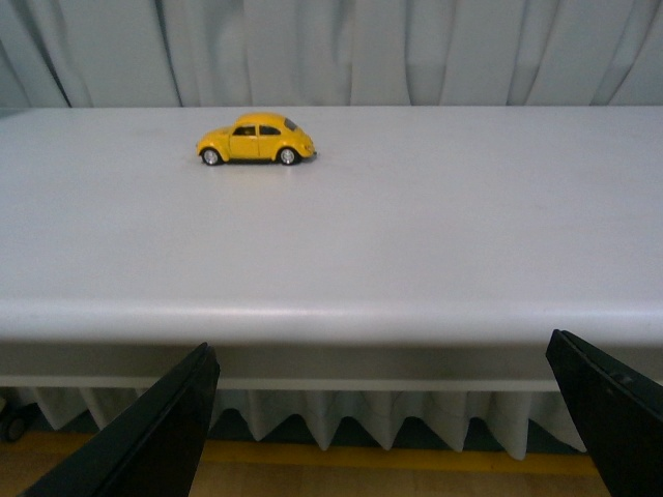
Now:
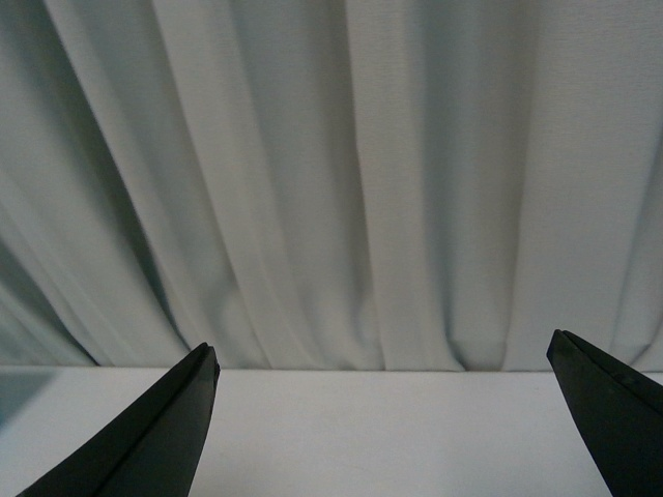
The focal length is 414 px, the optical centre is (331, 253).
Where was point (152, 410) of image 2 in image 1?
on the gripper
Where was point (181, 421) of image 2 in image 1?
on the gripper
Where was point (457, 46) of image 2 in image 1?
out of view
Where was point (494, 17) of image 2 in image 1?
out of view
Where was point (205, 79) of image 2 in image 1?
out of view
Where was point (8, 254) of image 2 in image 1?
out of view
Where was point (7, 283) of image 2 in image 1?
out of view
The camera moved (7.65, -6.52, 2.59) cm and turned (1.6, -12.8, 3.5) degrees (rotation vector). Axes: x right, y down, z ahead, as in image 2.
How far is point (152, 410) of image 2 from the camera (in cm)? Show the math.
In image 1: it moves with the camera, so can't triangulate
Depth by eye ≈ 7.5 cm
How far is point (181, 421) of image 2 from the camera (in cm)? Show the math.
In image 1: it moves with the camera, so can't triangulate
Depth by eye ≈ 8.1 cm
